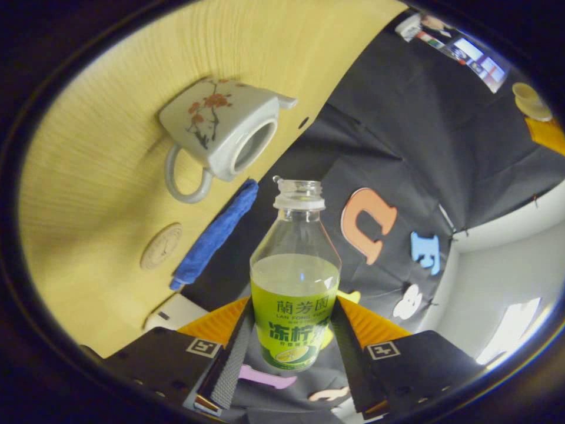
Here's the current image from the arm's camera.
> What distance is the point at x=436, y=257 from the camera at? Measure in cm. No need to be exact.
About 96 cm.
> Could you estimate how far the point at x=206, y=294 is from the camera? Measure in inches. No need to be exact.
About 22 in.
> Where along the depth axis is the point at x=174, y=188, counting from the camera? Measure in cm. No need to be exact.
About 11 cm.
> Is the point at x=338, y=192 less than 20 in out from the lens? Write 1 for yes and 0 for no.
0
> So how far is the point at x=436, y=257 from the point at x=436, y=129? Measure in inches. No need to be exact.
About 38 in.
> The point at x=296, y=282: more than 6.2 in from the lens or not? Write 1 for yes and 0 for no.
0
